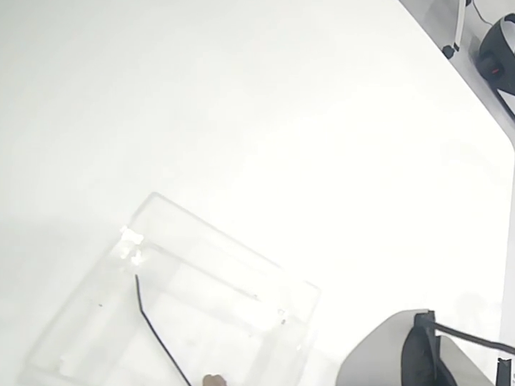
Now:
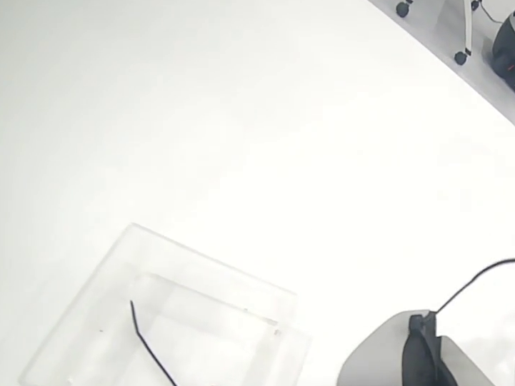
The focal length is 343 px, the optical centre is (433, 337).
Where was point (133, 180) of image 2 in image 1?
[140, 139]
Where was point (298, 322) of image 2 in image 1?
[305, 314]
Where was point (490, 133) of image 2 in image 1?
[486, 141]
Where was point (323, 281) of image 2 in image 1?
[330, 273]
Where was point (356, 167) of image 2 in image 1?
[366, 158]
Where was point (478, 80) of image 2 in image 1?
[462, 79]
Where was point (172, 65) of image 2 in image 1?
[187, 18]
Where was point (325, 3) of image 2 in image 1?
out of view
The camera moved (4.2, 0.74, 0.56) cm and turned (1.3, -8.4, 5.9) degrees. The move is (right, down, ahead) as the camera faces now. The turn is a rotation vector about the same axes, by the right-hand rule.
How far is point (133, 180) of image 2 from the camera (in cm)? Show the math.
Match in image 1: (140, 139)
Lens distortion: too large to triangulate
Depth by eye ≈ 21.2 cm
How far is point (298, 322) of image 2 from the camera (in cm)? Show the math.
Match in image 1: (305, 314)
Lens distortion: small
Without the rotation = (305, 314) rotated by (-1.3, 8.4, -5.9) degrees = (358, 333)
Parallax in x = 358 - 298 = 60 px
Pixels from centre = 358 - 433 = -75 px
Depth = (focal length · move right - pixels from centre · move ahead) / parallax = (343 · 4.2 - (-75) · 0.56) / 60 = (1440.6 - (-42)) / 60 = 1482.6 / 60 = 24.7 cm
